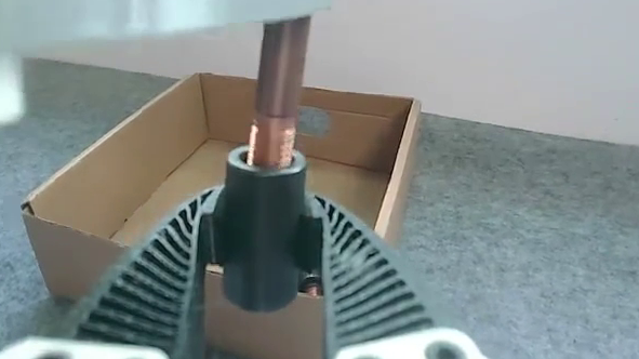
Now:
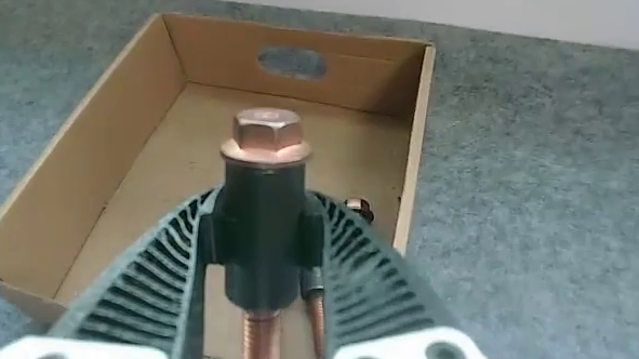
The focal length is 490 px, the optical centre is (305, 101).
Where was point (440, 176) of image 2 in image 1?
[426, 217]
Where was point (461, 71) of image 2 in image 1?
[446, 146]
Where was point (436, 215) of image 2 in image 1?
[421, 244]
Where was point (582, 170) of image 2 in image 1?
[551, 218]
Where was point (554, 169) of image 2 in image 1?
[526, 217]
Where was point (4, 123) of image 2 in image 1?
[43, 159]
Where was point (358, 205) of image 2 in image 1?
hidden
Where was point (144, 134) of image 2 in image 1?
[168, 168]
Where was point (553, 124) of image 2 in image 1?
[525, 186]
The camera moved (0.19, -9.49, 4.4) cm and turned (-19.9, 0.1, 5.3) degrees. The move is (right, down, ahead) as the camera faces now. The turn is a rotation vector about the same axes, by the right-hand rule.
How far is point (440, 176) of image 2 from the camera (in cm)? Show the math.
In image 1: (426, 217)
Lens distortion: small
With the camera's turn undone = (426, 217) rotated by (19.9, -0.1, -5.3) degrees = (425, 33)
Parallax in y = 33 - 176 = -143 px
Pixels from centre = 33 - 101 = -68 px
Depth = (focal length * move down - pixels from centre * move ahead) / parallax = (490 * (-9.49) - (-68) * 4.4) / (-143) = (-4650.1 - (-299.2)) / (-143) = -4350.9 / (-143) = 30.4 cm
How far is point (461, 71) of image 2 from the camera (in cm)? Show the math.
In image 1: (446, 146)
Lens distortion: small
With the camera's turn undone = (446, 146) rotated by (19.9, -0.1, -5.3) degrees = (445, -41)
Parallax in y = -41 - 71 = -112 px
Pixels from centre = -41 - 101 = -142 px
Depth = (focal length * move down - pixels from centre * move ahead) / parallax = (490 * (-9.49) - (-142) * 4.4) / (-112) = (-4650.1 - (-624.8)) / (-112) = -4025.3 / (-112) = 35.9 cm
